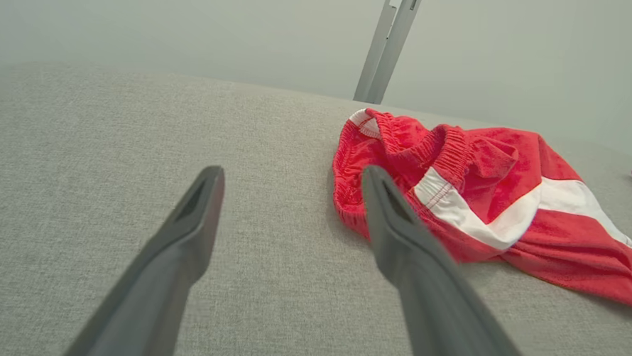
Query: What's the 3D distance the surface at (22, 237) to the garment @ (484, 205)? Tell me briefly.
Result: roughly 0.321 m
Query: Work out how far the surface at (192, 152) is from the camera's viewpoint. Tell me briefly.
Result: Somewhere near 0.309 m.
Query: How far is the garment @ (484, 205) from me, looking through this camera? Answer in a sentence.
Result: I'd say 0.270 m.
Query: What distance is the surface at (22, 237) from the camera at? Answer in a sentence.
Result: The camera is 0.204 m from the surface at (22, 237).
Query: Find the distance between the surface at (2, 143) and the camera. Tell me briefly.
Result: 0.261 m from the camera.
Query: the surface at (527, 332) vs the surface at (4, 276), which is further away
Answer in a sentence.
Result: My answer is the surface at (527, 332).
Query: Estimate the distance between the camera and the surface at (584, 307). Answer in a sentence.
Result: It's about 0.290 m away.
